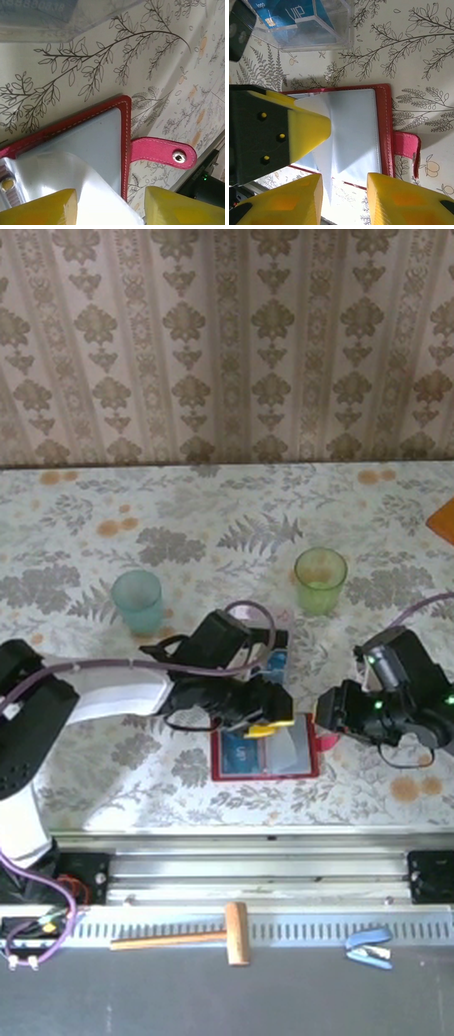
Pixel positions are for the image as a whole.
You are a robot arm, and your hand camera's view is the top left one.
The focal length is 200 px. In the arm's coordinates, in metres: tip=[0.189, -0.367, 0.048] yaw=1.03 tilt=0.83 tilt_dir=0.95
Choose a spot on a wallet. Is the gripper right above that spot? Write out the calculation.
Wallet: pixel (90, 131)
Where the gripper would land: (81, 176)
Error right in the picture ≈ 0.010 m
Error up in the picture ≈ 0.022 m
Picture right, in the arm's axes = (cos(yaw), sin(yaw)) = (cos(1.03), sin(1.03)) = (0.515, 0.857)
Picture up, in the arm's axes = (-sin(yaw), cos(yaw)) = (-0.857, 0.515)
Move = error right × picture right + error up × picture up = 0.010 × (0.515, 0.857) + 0.022 × (-0.857, 0.515) = (-0.014, 0.020) m
New position = tip + move = (0.189, -0.367) + (-0.014, 0.020) = (0.175, -0.347) m
Distance to move = √((-0.014)² + 0.020²) = 0.024 m
Lined up (within 0.02 m)? 0.024 ≥ 0.02, so no
